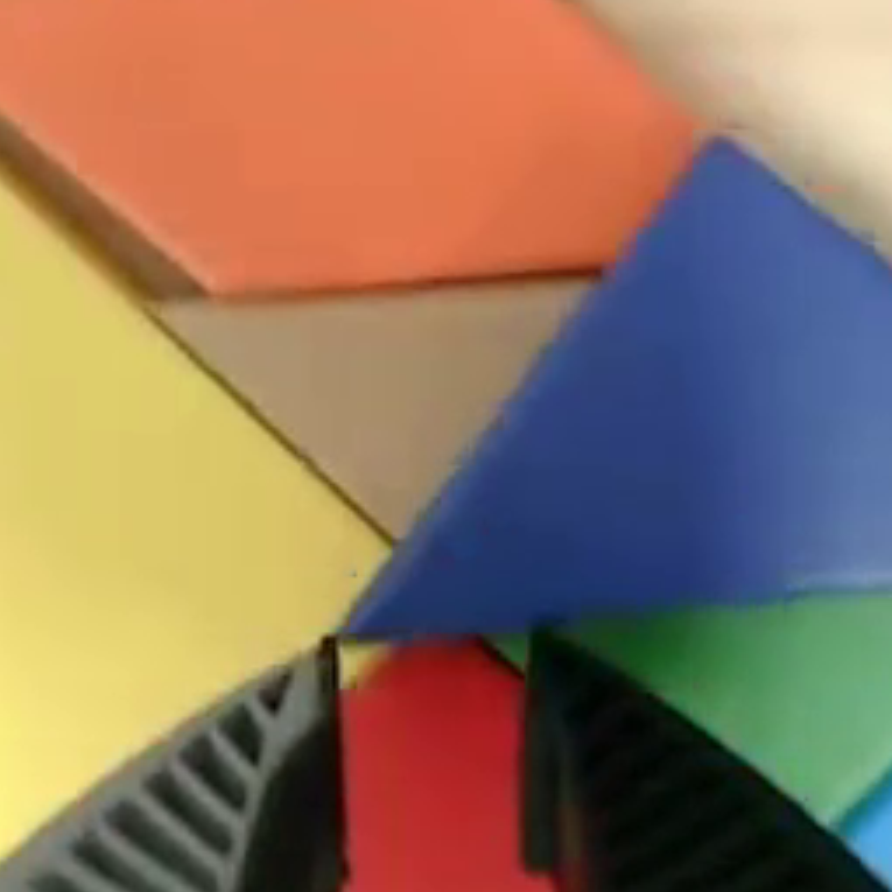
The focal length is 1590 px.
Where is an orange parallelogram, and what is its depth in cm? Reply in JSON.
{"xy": [278, 99], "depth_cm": 12.2}
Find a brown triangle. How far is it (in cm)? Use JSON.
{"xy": [369, 379], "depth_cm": 12.4}
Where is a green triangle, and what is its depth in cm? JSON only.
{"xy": [806, 676], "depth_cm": 12.6}
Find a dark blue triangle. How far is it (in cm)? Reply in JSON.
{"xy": [771, 414], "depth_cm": 12.0}
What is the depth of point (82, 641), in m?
0.129
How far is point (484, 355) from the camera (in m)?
0.124
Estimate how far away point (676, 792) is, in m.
0.106
